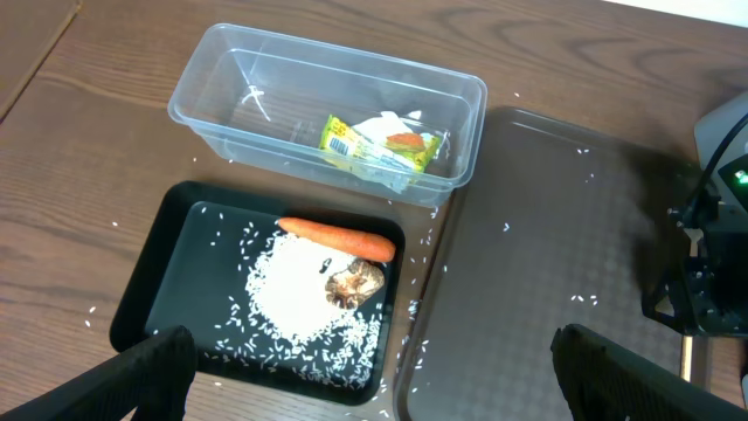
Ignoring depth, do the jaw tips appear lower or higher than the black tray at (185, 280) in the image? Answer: The jaw tips are lower in the image.
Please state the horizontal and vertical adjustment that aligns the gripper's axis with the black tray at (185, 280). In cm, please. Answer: Move 21.3 cm left and 18.2 cm down.
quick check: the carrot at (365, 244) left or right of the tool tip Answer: Going by the photo, left.
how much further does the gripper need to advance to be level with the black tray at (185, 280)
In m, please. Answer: About 0.272 m along the axis.
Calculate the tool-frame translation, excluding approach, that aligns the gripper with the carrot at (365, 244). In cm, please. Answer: It's 1.2 cm left and 14.2 cm down.
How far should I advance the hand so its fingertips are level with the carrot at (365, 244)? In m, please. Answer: Approximately 0.283 m.
